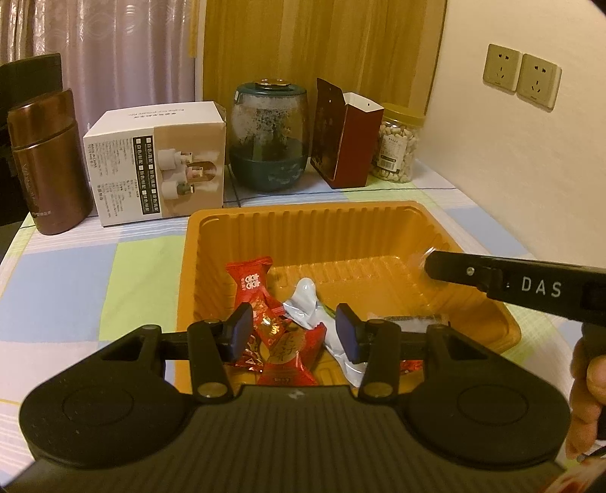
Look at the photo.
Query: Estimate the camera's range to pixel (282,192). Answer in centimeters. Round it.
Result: 45 cm.
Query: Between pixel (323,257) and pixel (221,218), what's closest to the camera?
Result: Pixel (221,218).
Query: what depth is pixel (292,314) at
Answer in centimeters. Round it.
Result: 24 cm.
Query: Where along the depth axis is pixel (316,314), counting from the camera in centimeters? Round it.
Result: 24 cm.
